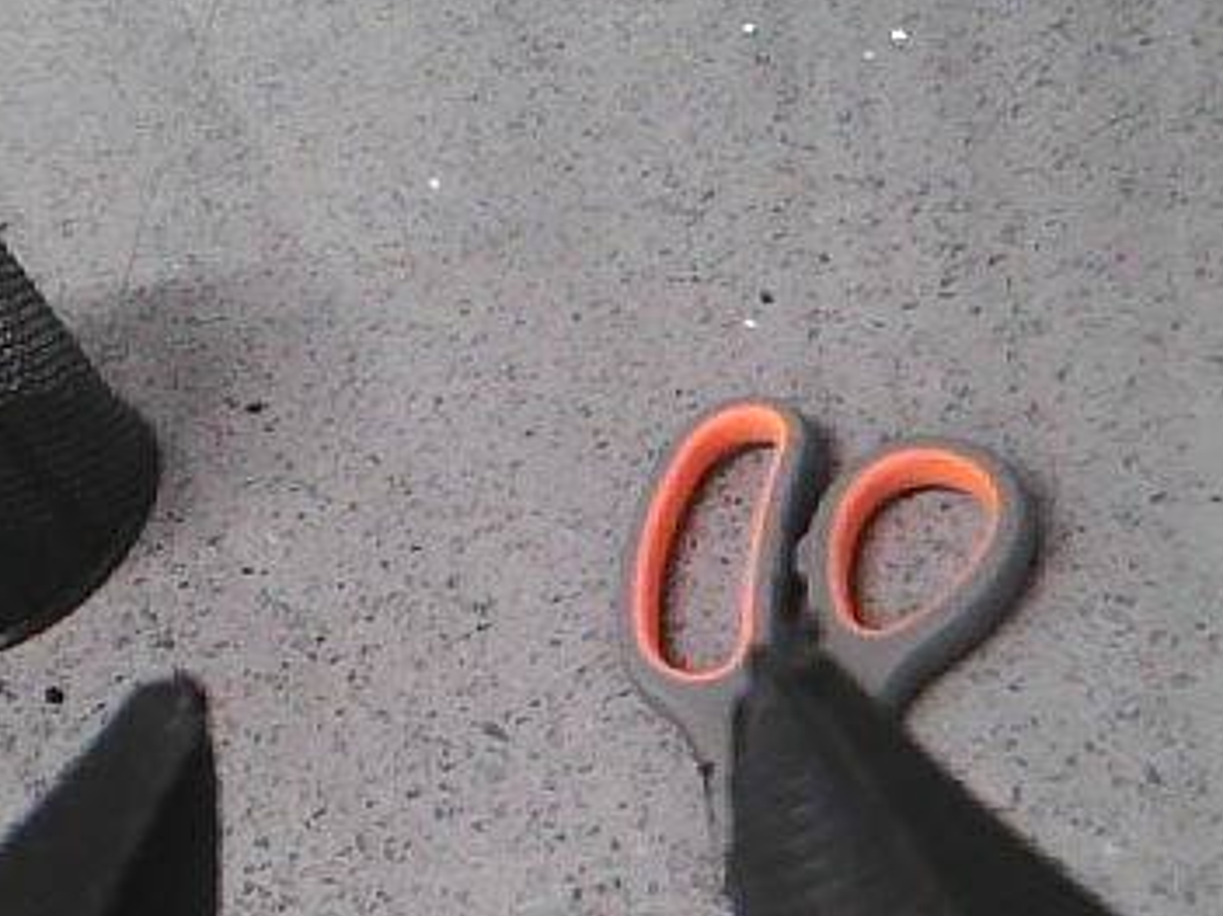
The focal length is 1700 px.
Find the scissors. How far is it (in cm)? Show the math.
Position in the image: (806, 538)
Edges: (645, 693), (949, 443)
Apparent size = sqrt((949 - 645)**2 + (693 - 443)**2) = 394 px
Real size ~ 7.7 cm
Depth = focal length * real size / apparent size = 1700 * 7.7 / 394 = 33.2 cm
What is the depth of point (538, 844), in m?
0.318
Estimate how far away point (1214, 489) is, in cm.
32.3
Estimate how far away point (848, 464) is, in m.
0.341
